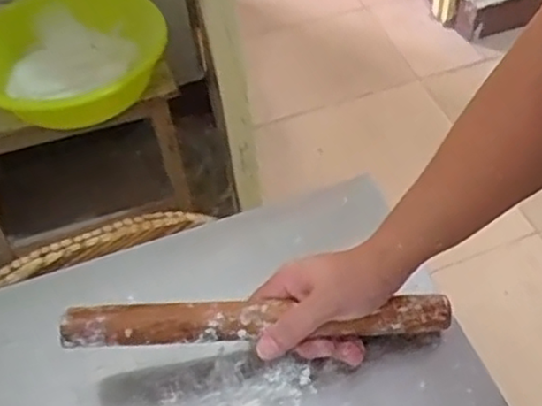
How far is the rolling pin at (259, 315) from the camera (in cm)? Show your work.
Opposite edges: (59, 327), (451, 312)
Real size ≈ 29.4 cm
Size in the image = sqrt((451 - 59)^2 + (327 - 312)^2) = 392 px
Focal length ≈ 660 px
Depth = focal length * real size / size in the image = 660 * 29.4 / 392 = 49.5 cm
